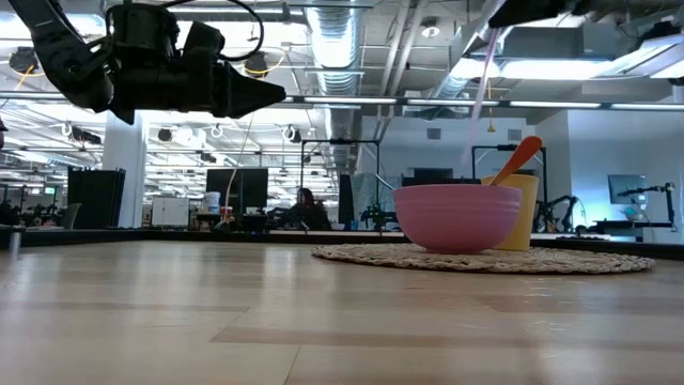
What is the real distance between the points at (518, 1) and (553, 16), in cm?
11.2
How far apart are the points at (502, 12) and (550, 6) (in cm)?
5.6
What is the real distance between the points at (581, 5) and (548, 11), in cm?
5.1
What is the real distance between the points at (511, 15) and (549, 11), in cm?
4.4
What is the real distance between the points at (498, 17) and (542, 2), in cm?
9.8
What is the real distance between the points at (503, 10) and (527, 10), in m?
0.08
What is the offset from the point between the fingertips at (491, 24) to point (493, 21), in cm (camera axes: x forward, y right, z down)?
-0.9, -0.1, 0.1
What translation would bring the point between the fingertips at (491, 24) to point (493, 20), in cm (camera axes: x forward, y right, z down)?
-0.9, -0.1, 0.0
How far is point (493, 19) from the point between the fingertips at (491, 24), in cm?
1.0
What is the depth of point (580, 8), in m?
0.45
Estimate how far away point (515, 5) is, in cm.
37.4
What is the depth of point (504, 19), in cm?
46.2
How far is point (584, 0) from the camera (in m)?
0.44
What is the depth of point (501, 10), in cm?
46.2
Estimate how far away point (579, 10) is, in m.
0.45
